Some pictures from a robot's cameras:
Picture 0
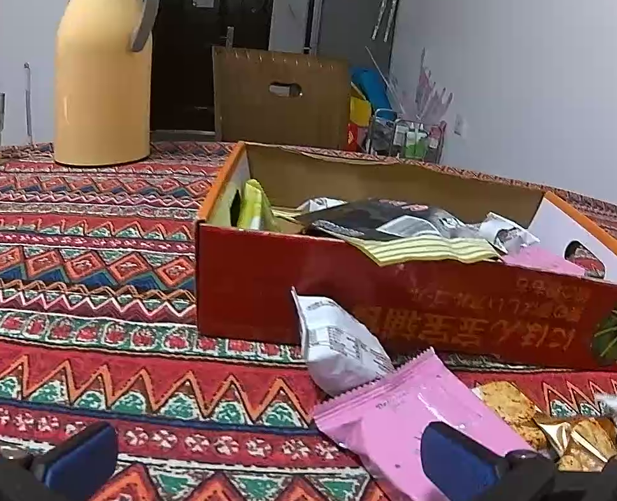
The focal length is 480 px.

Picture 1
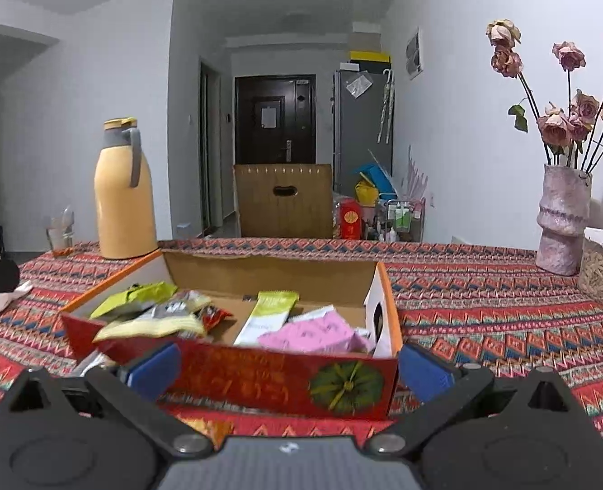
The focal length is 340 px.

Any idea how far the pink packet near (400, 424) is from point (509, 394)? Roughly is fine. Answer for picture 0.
3 inches.

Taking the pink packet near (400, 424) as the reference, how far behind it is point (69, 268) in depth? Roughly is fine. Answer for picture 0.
5 inches.

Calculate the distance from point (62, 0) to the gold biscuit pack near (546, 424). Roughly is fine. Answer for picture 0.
114 inches.

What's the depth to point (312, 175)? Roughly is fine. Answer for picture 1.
52 inches.

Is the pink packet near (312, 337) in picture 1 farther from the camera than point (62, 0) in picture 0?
No.

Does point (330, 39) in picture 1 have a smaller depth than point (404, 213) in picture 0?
No.

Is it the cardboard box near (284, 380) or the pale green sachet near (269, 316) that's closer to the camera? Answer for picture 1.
The cardboard box.

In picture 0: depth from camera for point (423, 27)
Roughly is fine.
96 inches.

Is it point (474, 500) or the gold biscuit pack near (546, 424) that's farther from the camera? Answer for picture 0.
The gold biscuit pack near (546, 424).

